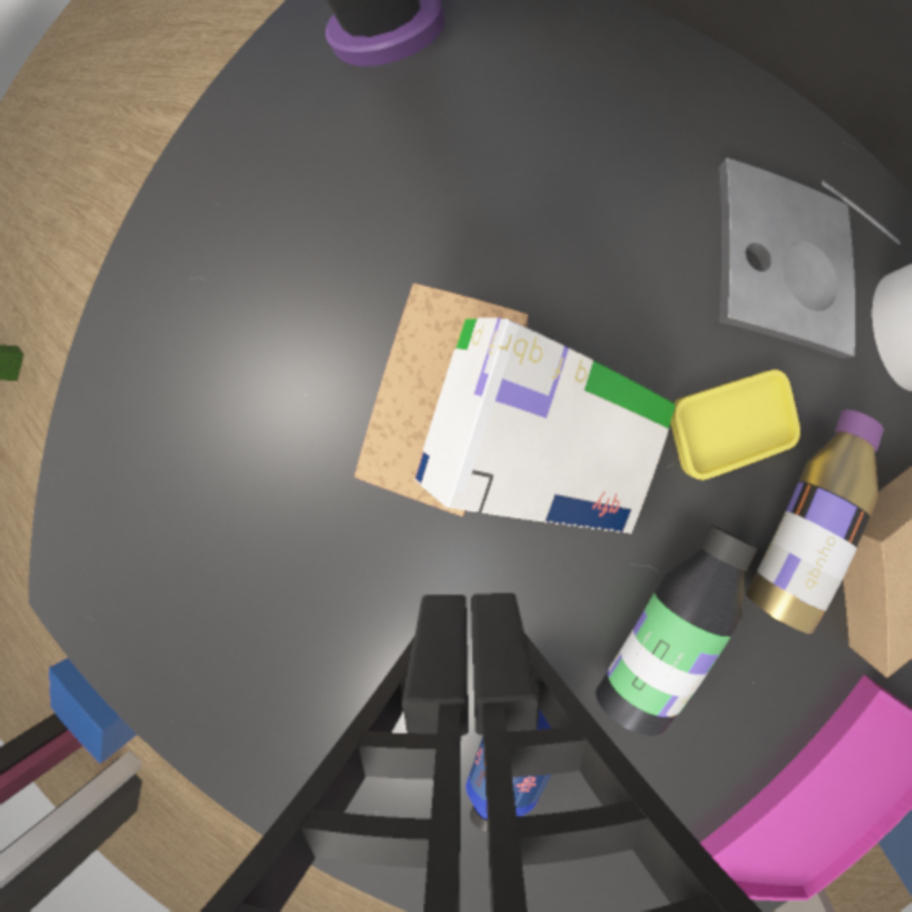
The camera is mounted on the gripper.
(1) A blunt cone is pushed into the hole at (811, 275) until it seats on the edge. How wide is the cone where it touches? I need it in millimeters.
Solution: 45
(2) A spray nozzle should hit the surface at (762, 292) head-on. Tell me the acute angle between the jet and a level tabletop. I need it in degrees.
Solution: 90
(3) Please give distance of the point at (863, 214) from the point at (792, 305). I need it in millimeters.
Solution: 125
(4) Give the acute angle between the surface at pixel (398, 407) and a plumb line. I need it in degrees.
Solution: 90
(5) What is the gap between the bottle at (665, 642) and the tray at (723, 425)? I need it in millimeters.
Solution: 25
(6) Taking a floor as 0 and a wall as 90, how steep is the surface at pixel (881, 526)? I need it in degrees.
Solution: 90
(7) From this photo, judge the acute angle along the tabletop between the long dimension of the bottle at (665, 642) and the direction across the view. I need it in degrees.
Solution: 67
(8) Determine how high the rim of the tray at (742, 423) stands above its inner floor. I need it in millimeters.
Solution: 8
